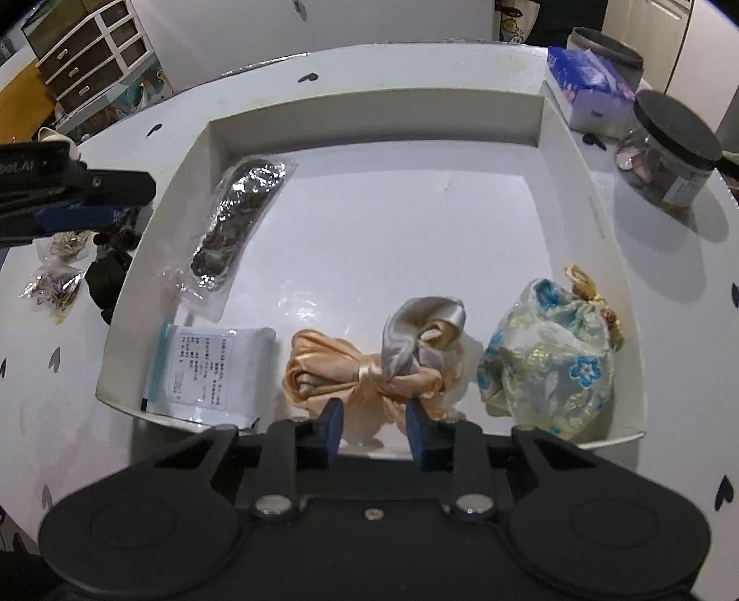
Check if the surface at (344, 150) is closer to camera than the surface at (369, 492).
No.
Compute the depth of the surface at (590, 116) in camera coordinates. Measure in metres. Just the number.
0.250
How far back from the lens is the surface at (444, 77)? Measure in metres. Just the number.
0.328
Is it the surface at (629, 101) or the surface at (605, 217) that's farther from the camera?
surface at (629, 101)
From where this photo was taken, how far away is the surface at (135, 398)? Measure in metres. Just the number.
0.200
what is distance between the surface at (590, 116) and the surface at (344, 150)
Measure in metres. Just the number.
0.251
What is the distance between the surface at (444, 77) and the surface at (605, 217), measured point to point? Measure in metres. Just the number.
0.282
